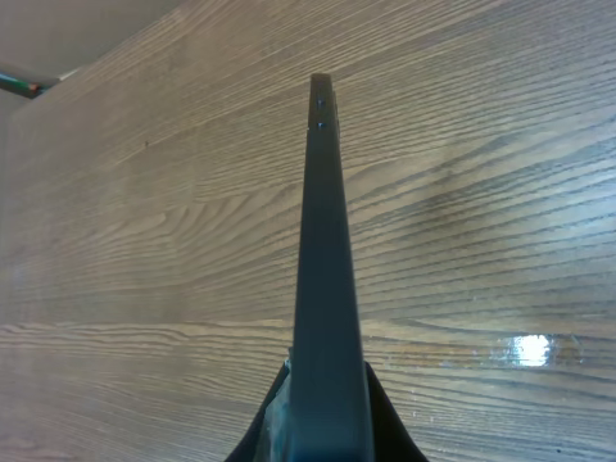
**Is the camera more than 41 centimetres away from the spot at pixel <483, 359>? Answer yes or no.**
no

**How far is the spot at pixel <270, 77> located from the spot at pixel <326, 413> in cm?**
38.8

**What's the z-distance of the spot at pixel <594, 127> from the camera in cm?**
23.5

